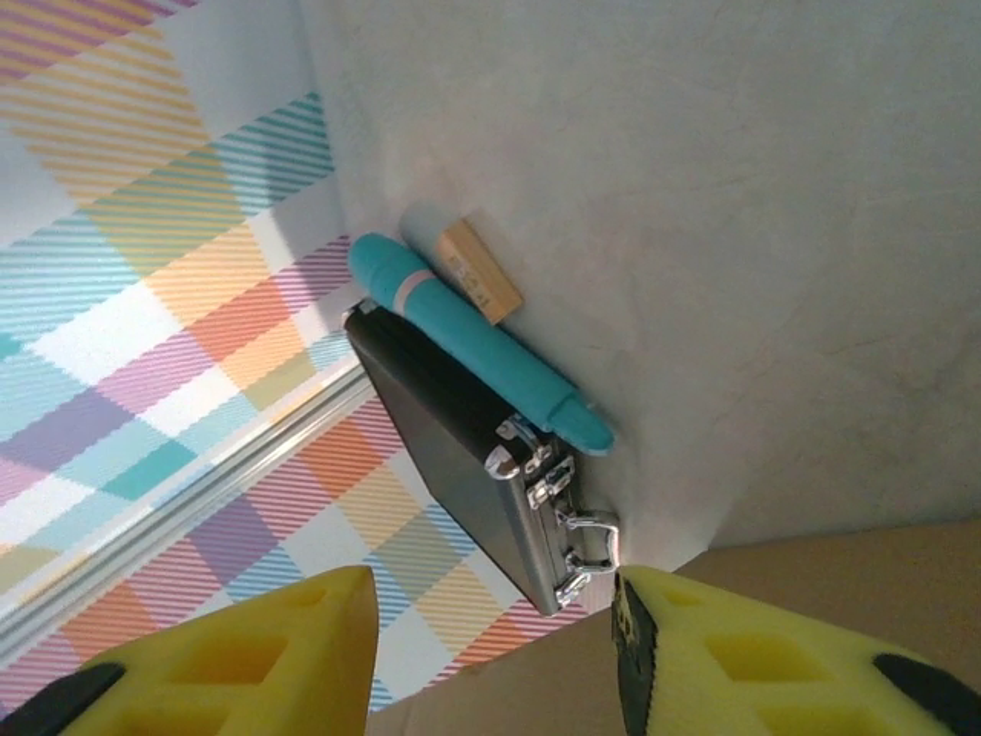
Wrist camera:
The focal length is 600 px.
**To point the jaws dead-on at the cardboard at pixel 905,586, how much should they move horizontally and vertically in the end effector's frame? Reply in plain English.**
Move 13 centimetres to the right and 7 centimetres down.

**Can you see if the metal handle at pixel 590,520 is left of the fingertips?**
No.

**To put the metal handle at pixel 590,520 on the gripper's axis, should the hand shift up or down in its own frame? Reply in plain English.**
Move the gripper down.

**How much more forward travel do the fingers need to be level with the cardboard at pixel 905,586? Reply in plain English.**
7 centimetres forward.

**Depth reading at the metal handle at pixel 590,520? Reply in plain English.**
It's roughly 44 centimetres from the lens.

